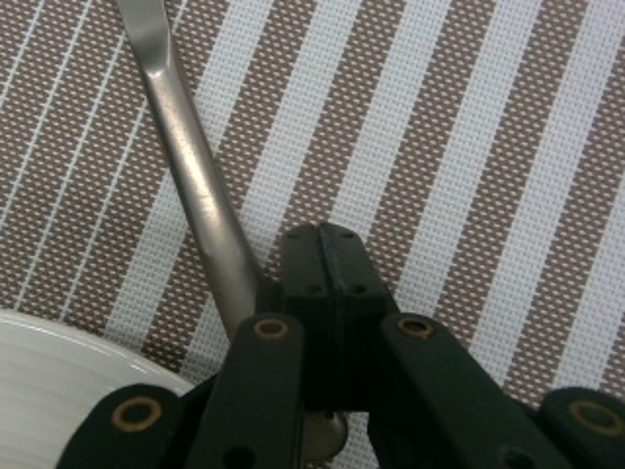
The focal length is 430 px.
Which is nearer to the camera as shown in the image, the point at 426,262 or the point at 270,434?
the point at 270,434

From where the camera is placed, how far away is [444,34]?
116mm

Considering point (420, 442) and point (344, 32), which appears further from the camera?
point (344, 32)

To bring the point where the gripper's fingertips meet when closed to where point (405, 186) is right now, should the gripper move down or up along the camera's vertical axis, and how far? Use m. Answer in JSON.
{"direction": "up", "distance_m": 0.019}

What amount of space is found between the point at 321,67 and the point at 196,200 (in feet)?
0.160

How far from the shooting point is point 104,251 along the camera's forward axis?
10.8cm

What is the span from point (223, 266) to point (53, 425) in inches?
1.83

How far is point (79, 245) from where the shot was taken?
0.108 meters

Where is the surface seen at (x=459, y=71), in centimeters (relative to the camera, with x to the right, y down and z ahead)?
(3.9, -4.3, 11.6)

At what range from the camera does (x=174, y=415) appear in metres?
0.053

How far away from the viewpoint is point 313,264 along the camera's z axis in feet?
0.267

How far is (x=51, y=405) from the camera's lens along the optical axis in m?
0.078

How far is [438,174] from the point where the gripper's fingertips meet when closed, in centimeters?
4.0

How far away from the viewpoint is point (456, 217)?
4.49 inches

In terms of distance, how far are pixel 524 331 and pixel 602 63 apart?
0.073m

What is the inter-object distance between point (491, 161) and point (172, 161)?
0.083 metres

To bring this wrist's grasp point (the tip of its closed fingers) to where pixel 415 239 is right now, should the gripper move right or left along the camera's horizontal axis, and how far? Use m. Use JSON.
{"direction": "right", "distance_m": 0.027}

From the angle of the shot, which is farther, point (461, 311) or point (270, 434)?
point (461, 311)

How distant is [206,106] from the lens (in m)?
0.112

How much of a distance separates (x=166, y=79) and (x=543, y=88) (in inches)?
3.91

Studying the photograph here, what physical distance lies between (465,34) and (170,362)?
11.7 cm

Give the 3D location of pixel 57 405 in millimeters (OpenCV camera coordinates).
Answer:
(-50, 33, 78)

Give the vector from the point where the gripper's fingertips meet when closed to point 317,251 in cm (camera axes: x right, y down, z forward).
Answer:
(0.2, -0.3, -2.7)

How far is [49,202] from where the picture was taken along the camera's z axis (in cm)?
10.8

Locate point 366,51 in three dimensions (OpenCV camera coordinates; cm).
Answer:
(1.4, -4.9, 11.5)
